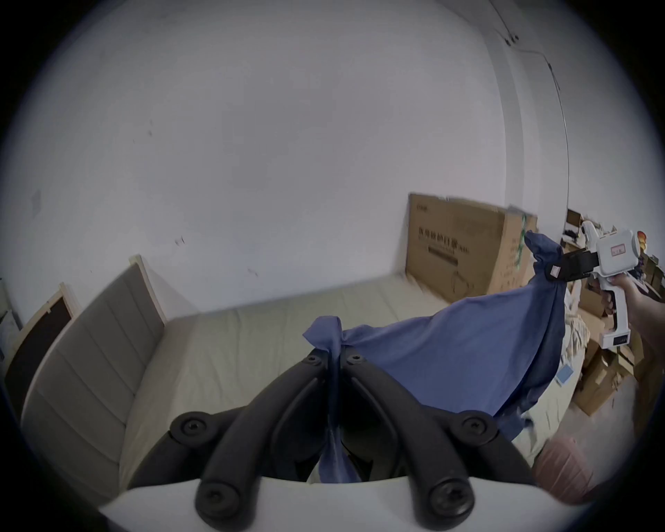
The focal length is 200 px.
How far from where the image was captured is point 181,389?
0.457 m

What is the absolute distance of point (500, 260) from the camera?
0.620m

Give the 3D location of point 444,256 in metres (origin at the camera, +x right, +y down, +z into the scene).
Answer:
(0.568, -0.051, 0.897)

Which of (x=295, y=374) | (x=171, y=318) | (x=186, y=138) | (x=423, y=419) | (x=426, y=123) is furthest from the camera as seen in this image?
(x=426, y=123)

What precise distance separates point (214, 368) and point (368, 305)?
714 millimetres

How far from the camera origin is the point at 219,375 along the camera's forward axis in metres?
0.540

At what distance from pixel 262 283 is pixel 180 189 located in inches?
23.99

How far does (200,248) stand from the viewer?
0.783 m

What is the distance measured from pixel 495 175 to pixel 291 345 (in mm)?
2113

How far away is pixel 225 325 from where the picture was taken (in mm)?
797

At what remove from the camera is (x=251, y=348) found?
67.0cm

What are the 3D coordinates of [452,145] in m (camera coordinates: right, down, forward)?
(0.825, -0.837, 1.021)

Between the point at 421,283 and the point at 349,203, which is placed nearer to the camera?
the point at 349,203

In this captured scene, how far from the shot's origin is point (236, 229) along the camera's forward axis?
0.817 meters

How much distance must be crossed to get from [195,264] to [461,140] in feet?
6.045

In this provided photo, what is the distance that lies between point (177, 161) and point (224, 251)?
48.4 cm

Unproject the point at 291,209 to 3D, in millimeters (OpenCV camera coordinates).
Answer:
(-189, -268, 872)

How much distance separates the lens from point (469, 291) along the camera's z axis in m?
0.763

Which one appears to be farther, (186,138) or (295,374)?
(186,138)

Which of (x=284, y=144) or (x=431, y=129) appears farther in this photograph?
(x=431, y=129)

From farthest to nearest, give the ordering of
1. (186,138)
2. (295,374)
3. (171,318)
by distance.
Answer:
(171,318)
(186,138)
(295,374)

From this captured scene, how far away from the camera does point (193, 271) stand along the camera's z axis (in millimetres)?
805

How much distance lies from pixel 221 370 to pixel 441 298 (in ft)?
3.399
